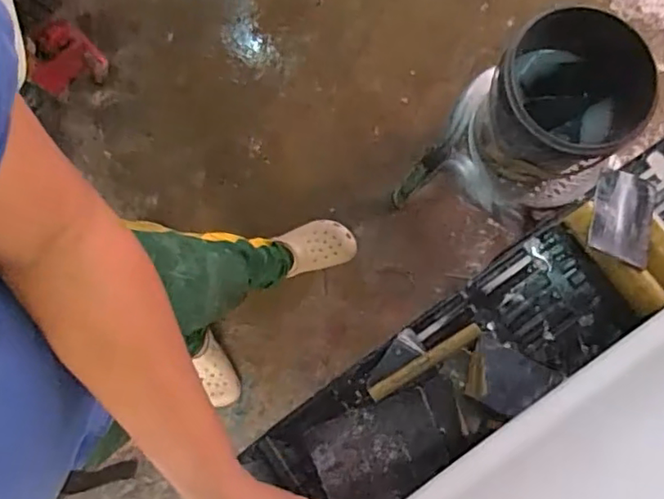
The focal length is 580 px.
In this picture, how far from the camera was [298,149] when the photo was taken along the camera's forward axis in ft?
5.21

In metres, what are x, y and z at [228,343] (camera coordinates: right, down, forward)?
(-0.261, 0.239, 1.465)

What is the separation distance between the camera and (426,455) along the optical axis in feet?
2.13

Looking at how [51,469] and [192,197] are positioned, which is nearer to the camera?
[51,469]

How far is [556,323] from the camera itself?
0.68m

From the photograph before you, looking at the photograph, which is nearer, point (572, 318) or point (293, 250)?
point (572, 318)

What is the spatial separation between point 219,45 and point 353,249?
2.259ft

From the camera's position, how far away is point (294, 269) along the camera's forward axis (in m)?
1.40

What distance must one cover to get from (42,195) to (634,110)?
36.11 inches

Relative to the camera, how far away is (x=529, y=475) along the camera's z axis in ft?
1.88

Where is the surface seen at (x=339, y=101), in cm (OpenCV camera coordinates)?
(2.2, -40.8, 159.0)

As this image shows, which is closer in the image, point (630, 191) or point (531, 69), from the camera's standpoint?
point (630, 191)

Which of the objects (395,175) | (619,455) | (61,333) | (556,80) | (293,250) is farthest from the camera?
(395,175)

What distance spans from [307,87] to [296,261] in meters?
0.53

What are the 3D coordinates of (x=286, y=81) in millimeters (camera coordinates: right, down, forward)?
(-126, -466, 1606)

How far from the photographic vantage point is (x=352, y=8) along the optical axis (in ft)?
5.50

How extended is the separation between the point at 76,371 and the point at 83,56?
53.25 inches

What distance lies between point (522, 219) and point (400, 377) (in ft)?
1.76

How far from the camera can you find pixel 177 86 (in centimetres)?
157.6

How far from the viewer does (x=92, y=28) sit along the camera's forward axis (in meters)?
1.58

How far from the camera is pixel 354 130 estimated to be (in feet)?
5.20

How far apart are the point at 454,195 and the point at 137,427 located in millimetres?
1211

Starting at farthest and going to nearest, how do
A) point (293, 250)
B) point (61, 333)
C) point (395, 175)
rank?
point (395, 175)
point (293, 250)
point (61, 333)
